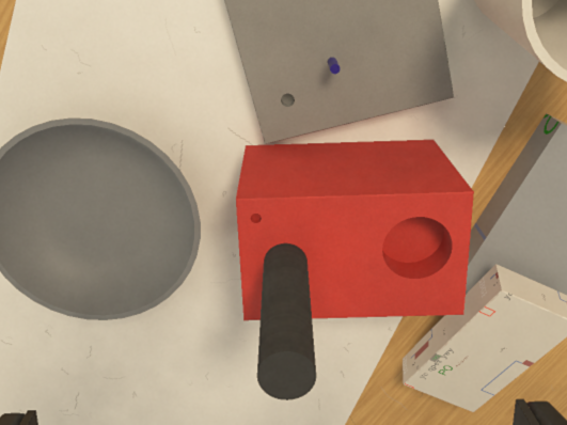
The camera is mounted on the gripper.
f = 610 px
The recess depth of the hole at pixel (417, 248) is 1.4cm.
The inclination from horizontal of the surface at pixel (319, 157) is 90°.
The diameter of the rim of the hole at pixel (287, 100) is 0.6cm.
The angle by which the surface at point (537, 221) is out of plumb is 90°.
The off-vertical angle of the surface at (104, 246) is 90°.
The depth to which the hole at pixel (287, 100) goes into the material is 0.5cm.
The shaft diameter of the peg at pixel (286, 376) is 1.8cm.
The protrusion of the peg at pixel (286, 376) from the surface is 7.0cm.
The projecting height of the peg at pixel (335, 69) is 1.7cm.
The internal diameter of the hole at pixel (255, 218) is 0.4cm.
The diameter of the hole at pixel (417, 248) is 2.8cm.
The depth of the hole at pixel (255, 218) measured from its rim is 0.3cm.
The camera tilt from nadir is 25°.
